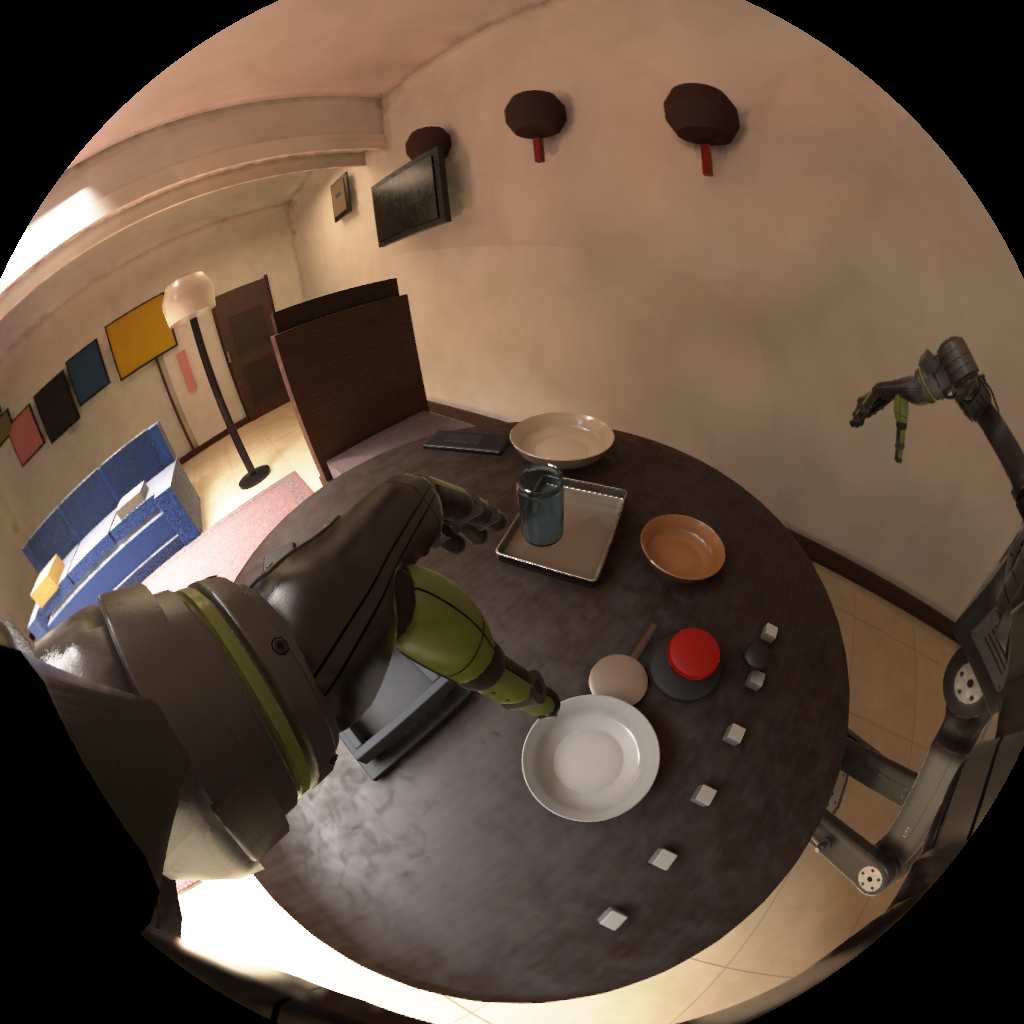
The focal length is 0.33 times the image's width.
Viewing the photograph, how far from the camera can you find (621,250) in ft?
4.149

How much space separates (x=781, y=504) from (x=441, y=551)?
175.2 centimetres

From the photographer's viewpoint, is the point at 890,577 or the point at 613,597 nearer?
the point at 613,597

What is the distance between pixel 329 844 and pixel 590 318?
83.73 inches

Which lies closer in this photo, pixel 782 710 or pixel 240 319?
pixel 782 710

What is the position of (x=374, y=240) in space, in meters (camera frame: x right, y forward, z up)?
(-1.281, 2.263, 2.529)

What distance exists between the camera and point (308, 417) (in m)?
1.053

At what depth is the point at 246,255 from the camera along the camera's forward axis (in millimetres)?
2773

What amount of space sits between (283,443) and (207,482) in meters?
1.044

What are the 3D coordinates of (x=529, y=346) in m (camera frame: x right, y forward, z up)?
(0.112, 2.001, 1.063)

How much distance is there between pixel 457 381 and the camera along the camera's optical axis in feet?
8.729

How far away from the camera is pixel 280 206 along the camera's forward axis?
8.810 feet

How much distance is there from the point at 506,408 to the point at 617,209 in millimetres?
1605

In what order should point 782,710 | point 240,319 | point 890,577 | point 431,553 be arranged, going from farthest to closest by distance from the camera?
point 240,319 → point 890,577 → point 431,553 → point 782,710

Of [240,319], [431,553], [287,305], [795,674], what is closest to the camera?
[795,674]

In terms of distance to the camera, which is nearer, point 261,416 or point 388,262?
point 388,262

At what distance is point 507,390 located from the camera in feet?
7.717

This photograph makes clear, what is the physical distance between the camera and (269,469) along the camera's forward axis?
2.573 meters

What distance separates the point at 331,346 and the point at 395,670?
1.119 m

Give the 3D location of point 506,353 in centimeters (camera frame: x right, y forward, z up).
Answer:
(-3.8, 215.7, 108.9)

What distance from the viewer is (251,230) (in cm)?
259.8

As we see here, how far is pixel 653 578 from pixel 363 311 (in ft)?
4.179

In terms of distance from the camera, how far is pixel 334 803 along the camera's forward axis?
0.272 meters
